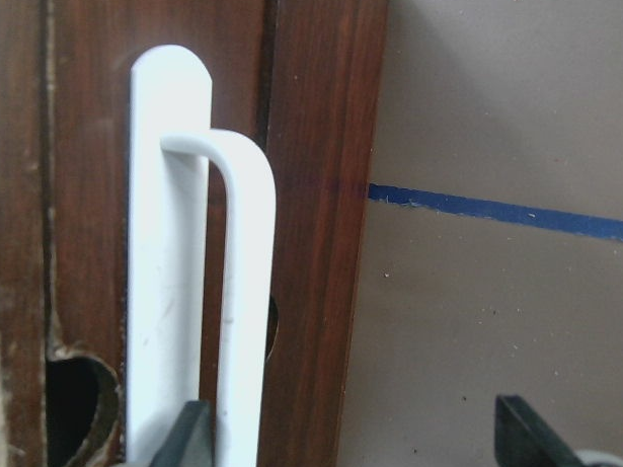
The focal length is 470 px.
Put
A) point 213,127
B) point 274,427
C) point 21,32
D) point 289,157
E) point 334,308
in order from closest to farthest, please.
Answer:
1. point 21,32
2. point 213,127
3. point 289,157
4. point 274,427
5. point 334,308

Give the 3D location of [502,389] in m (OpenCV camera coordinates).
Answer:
(0.103, 0.084, 0.251)

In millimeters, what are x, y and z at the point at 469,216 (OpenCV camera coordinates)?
(84, -9, 250)

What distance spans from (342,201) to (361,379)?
12.1 centimetres

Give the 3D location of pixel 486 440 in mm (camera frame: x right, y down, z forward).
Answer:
(97, 115, 258)

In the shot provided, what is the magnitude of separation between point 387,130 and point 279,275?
0.117m

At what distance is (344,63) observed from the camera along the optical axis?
0.716 ft

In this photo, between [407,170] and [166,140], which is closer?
[166,140]

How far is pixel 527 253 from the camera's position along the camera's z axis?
0.238 m

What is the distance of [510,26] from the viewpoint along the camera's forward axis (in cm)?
23.1

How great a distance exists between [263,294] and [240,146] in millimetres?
40

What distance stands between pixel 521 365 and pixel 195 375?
17.5 centimetres

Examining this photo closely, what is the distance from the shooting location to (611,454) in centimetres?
22.8

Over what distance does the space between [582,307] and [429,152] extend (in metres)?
0.110

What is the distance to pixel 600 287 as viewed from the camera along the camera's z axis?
22.3 cm

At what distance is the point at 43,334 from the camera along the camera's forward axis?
11.3 centimetres

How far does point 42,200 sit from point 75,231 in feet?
0.038

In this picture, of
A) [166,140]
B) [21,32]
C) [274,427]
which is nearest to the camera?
[21,32]

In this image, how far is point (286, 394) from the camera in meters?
0.225

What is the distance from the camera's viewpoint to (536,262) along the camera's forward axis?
0.776 feet

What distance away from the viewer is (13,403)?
109mm

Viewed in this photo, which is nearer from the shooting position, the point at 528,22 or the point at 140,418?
the point at 140,418
